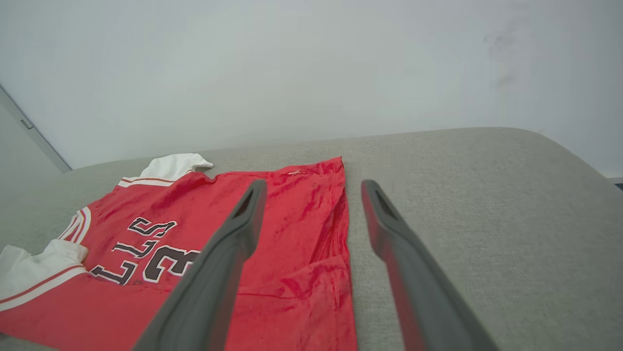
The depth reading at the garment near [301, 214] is 287 millimeters.
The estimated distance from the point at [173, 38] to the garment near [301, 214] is 562 millimeters.
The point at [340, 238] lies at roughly 252 millimeters from the camera.
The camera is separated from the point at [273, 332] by 193 millimeters.
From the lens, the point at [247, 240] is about 80 millimeters away.
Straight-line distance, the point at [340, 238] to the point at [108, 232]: 321 millimeters.
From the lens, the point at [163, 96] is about 654 millimeters away.
